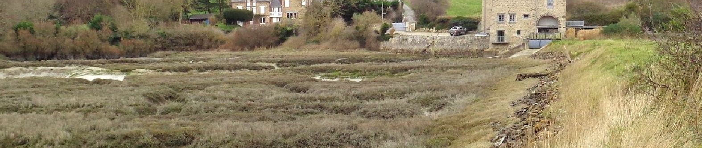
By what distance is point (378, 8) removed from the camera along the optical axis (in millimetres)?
65374

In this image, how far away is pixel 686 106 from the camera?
280 inches

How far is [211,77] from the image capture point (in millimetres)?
29154

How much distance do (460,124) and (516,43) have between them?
39.1 metres

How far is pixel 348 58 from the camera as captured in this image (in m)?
44.0

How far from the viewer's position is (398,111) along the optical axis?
16.8m

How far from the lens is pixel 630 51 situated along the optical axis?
668 inches

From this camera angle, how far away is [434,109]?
682 inches

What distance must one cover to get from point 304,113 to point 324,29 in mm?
43190

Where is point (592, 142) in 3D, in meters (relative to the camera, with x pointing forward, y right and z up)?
(5.84, 2.26, -0.64)

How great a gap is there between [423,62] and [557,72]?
19.1 m

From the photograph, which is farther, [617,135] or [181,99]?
[181,99]

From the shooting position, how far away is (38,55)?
164 ft

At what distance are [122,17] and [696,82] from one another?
2412 inches

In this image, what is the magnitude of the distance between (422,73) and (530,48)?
19.5 m

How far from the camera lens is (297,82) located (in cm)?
2636

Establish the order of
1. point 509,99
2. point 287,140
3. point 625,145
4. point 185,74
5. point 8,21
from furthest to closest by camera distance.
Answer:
point 8,21 > point 185,74 > point 509,99 > point 287,140 > point 625,145

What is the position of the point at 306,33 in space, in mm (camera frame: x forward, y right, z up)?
(61078, -4316, 3950)

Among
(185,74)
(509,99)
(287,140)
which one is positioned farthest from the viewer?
(185,74)

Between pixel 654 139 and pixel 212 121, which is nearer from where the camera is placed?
pixel 654 139

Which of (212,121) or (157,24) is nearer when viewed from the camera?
(212,121)

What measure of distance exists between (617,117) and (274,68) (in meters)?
32.0

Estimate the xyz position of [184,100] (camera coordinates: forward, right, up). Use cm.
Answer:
(2061, -544, -86)
